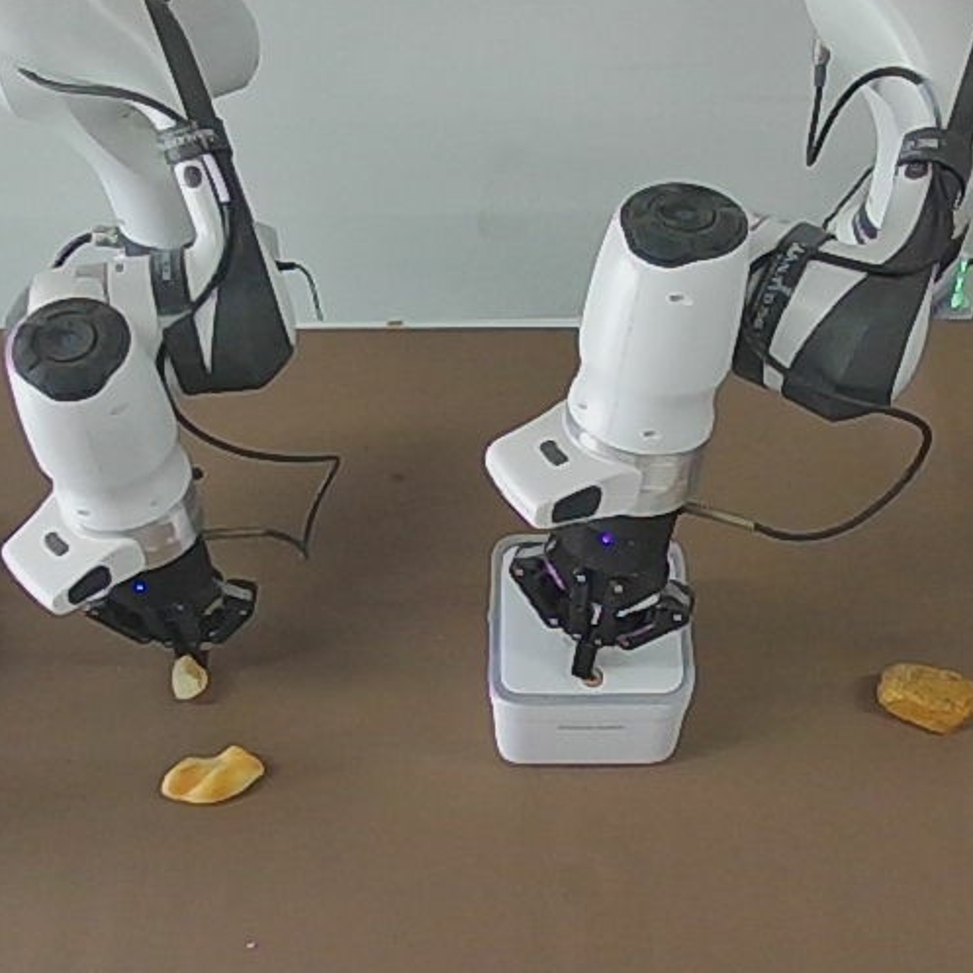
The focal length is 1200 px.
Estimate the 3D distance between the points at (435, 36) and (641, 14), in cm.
28.4
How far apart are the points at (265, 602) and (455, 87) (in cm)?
98.8
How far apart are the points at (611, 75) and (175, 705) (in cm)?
116.4
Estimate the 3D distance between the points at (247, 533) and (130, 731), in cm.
20.9
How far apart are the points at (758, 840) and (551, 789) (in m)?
0.165
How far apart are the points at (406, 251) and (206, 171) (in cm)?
119.6
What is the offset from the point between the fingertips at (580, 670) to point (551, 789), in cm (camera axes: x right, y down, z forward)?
-2.2, 10.1, 7.4
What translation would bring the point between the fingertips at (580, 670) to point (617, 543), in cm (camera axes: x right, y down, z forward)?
2.0, -9.1, -12.9
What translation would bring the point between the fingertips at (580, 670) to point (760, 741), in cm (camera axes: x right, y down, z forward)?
14.7, 6.7, 10.1
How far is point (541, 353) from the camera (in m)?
1.222
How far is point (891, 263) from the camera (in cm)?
68.2
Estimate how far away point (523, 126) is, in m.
1.776
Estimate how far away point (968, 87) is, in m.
0.703
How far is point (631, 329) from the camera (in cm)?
64.1
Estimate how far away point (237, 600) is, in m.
0.917
